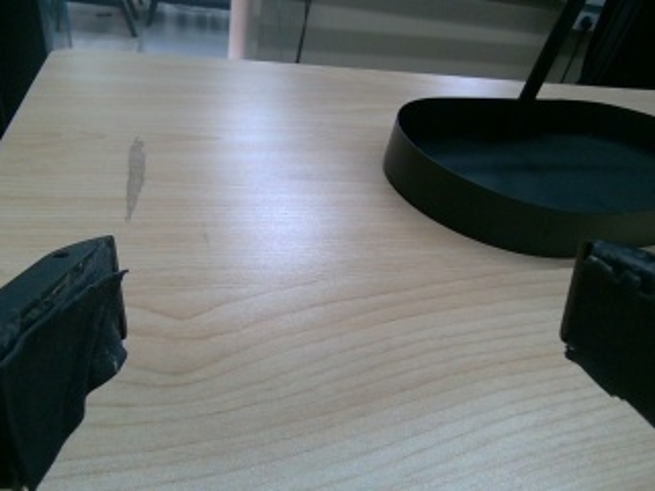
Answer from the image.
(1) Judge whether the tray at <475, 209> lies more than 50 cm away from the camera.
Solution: No.
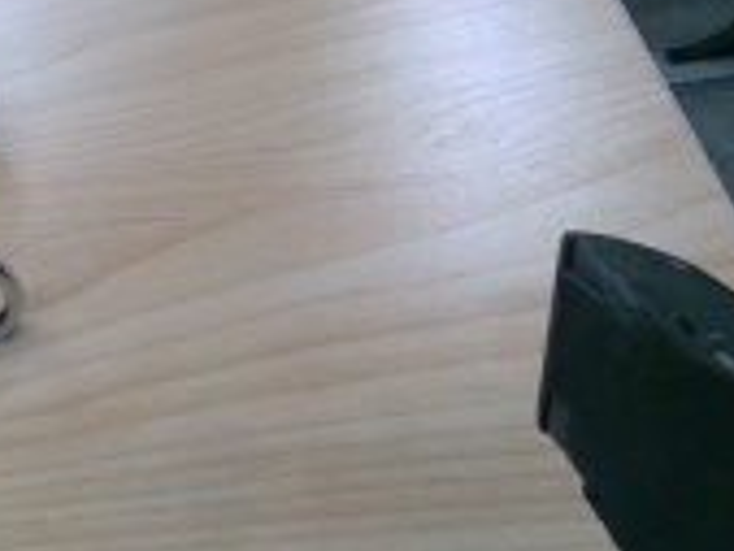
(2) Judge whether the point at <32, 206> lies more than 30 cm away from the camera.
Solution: No.
